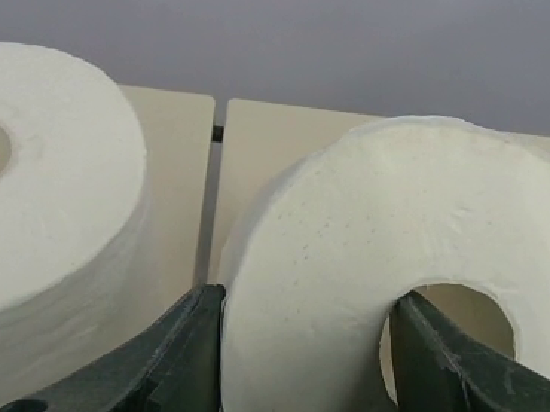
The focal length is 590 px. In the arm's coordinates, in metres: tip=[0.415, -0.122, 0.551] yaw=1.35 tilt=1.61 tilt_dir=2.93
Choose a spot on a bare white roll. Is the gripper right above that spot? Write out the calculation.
Bare white roll: pixel (416, 201)
Spot straight below the gripper: (307, 297)
Offset right in the image ≈ 0.020 m
Offset up in the image ≈ 0.007 m
Image right, in the arm's axes = (cos(yaw), sin(yaw)) = (cos(1.35), sin(1.35)) = (0.219, 0.976)
Image up, in the arm's axes = (-sin(yaw), cos(yaw)) = (-0.976, 0.219)
Move = offset right · image right + offset up · image up = 0.020 · (0.219, 0.976) + 0.007 · (-0.976, 0.219) = (-0.002, 0.021) m
New position = tip + move = (0.415, -0.122) + (-0.002, 0.021) = (0.413, -0.101) m
Length of the move = √((-0.002)² + 0.021²) = 0.021 m
Lined up (within 0.02 m)? 0.021 ≥ 0.02, so no
